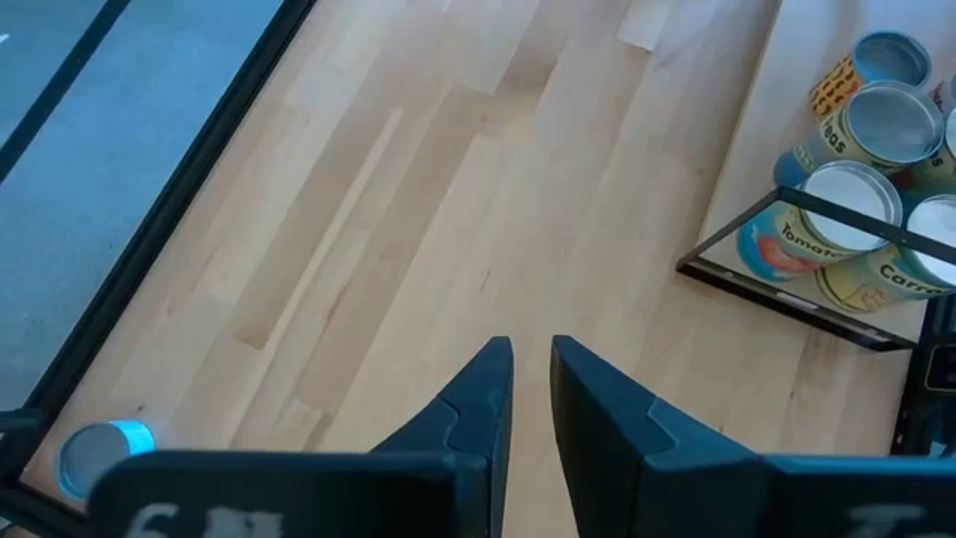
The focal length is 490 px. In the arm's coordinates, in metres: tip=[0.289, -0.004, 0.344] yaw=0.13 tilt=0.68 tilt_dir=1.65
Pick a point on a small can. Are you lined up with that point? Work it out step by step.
Small can: at (894, 275)
Going straight down, the gripper lands at: (478, 420)
Gap right in the picture ≈ 0.296 m
Gap up in the picture ≈ 0.094 m
Picture right, in the arm's axes = (cos(yaw), sin(yaw)) = (cos(0.13), sin(0.13)) = (0.992, 0.130)
Picture up, in the arm's axes = (-sin(yaw), cos(yaw)) = (-0.130, 0.992)
Move = gap right × picture right + gap up × picture up = 0.296 × (0.992, 0.130) + 0.094 × (-0.130, 0.992) = (0.281, 0.132) m
Target = tip + move = (0.289, -0.004) + (0.281, 0.132) = (0.570, 0.128) m
Distance to move = √(0.281² + 0.132²) = 0.310 m
Lined up (within 0.02 m)? 0.310 ≥ 0.02, so no
